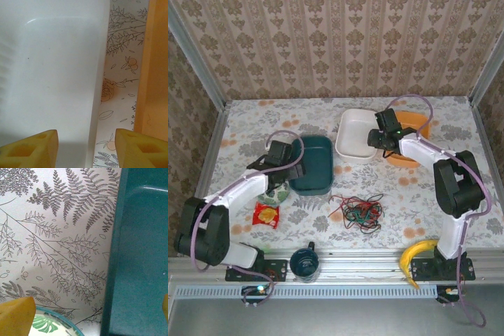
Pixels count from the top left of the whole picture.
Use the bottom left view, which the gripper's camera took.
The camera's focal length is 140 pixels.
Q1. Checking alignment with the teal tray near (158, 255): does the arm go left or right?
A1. right

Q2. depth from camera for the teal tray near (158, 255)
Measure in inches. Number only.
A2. 7

